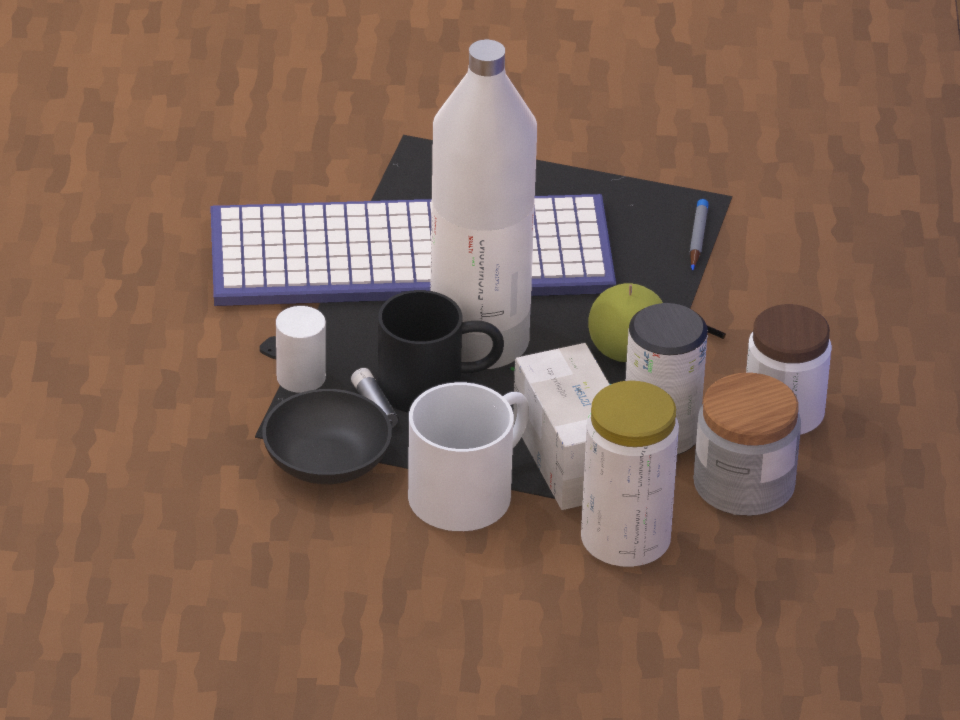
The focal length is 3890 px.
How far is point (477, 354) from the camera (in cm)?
337.9
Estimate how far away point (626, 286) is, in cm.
338.2
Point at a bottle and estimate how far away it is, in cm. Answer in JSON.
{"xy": [485, 204], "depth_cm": 327.1}
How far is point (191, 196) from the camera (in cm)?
357.0
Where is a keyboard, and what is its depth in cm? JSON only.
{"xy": [385, 250], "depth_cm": 348.6}
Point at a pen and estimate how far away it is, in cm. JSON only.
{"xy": [698, 231], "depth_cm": 352.7}
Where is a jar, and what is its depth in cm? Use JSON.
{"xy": [629, 473], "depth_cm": 313.1}
